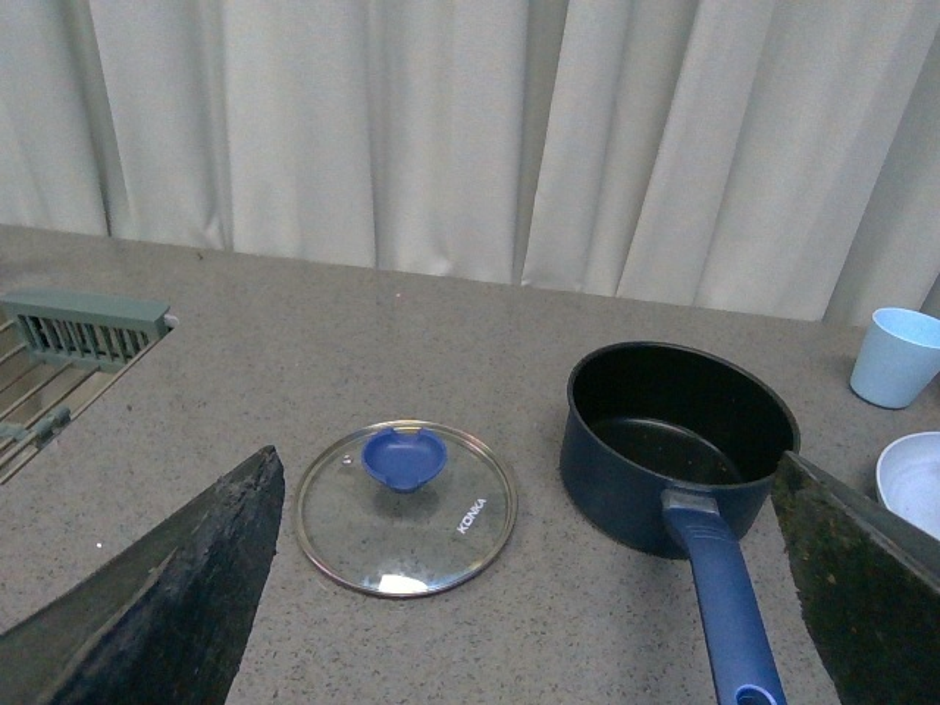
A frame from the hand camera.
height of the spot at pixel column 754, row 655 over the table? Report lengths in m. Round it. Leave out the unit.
0.09
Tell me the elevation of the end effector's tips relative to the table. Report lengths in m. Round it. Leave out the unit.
0.27
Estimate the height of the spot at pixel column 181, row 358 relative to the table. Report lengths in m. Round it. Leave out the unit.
0.00
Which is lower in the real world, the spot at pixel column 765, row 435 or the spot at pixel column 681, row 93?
spot at pixel column 765, row 435
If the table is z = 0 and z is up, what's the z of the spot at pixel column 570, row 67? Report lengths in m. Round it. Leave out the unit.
0.26
